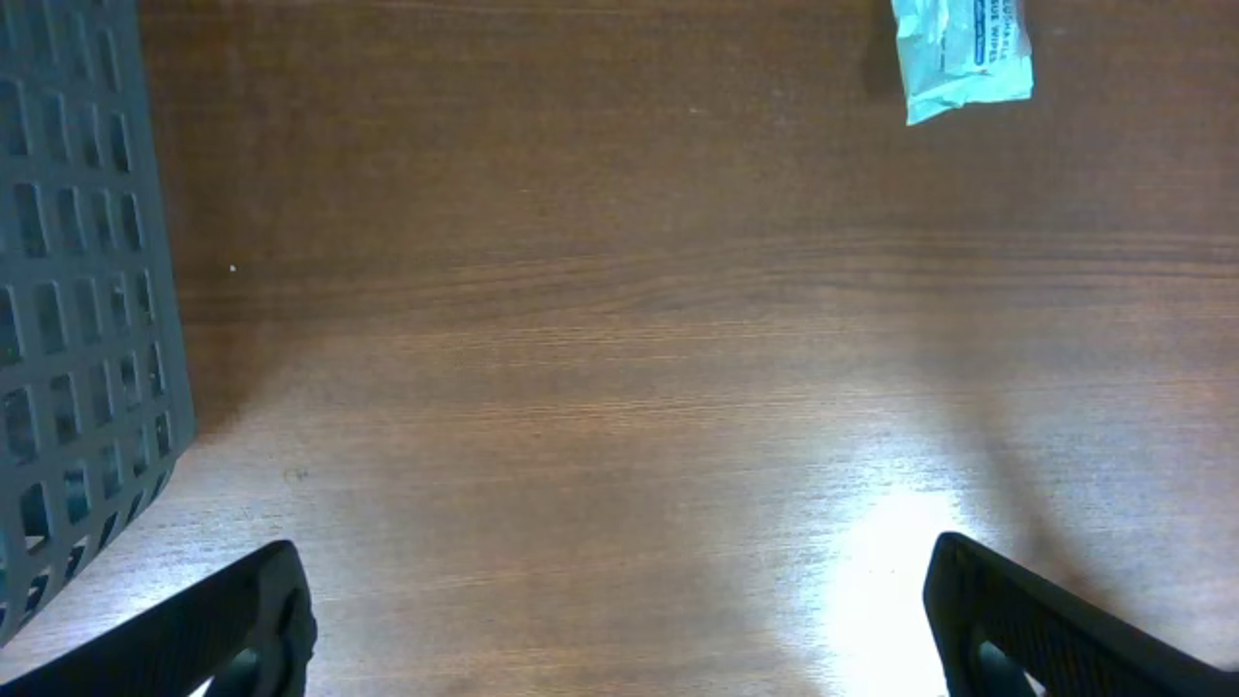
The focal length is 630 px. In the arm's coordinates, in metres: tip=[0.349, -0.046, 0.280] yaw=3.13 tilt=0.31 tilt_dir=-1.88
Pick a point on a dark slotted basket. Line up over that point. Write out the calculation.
Dark slotted basket: pixel (97, 409)
Going straight down, the gripper lands at: (576, 330)
Gap right in the image ≈ -0.217 m
Gap up in the image ≈ -0.026 m
Image right, in the arm's axes = (cos(yaw), sin(yaw)) = (cos(3.13), sin(3.13)) = (-1.000, 0.012)
Image up, in the arm's axes = (-sin(yaw), cos(yaw)) = (-0.012, -1.000)
Move = gap right * image right + gap up * image up = -0.217 * (-1.000, 0.012) + (-0.026) * (-0.012, -1.000) = (0.217, 0.023) m
Goal = tip + move = (0.349, -0.046) + (0.217, 0.023) = (0.566, -0.023) m
Length of the move = sqrt(0.217^2 + 0.023^2) = 0.218 m
Lined up to begin with (within 0.02 m)? 0.218 >= 0.02, so no
